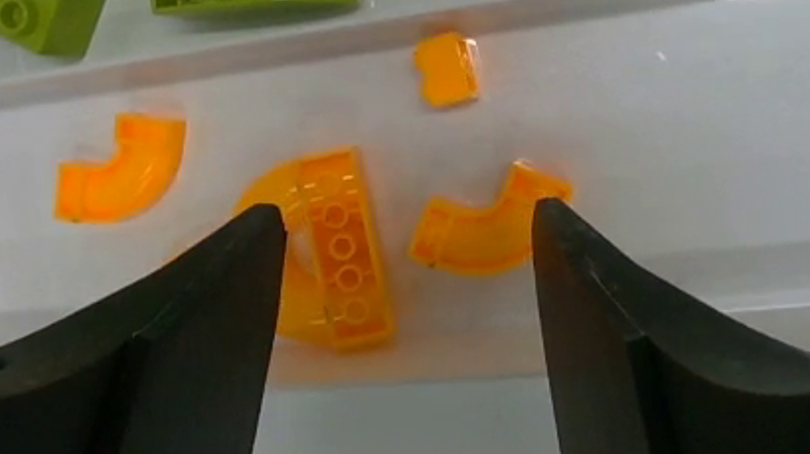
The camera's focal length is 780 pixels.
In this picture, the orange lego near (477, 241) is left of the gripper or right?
right
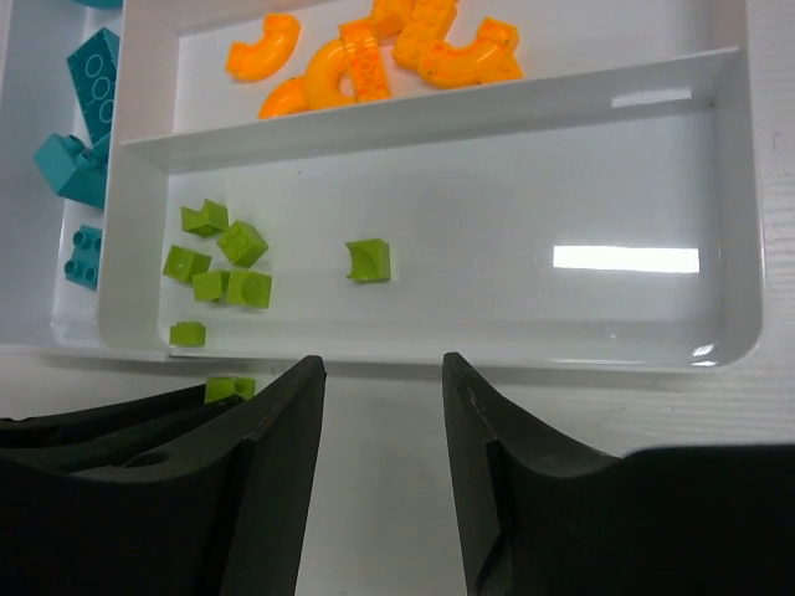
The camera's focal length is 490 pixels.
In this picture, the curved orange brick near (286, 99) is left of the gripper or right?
left
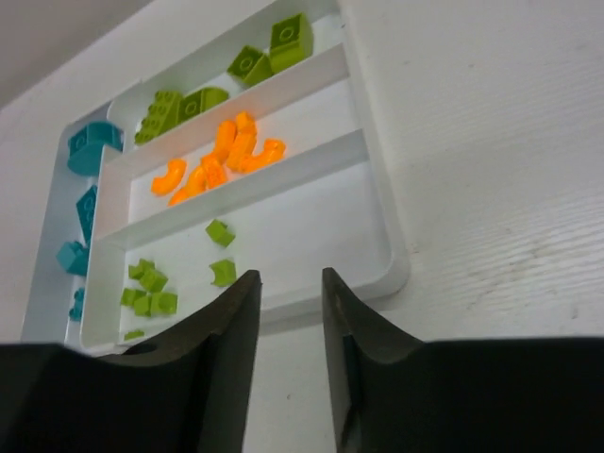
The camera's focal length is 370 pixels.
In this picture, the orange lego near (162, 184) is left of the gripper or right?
left
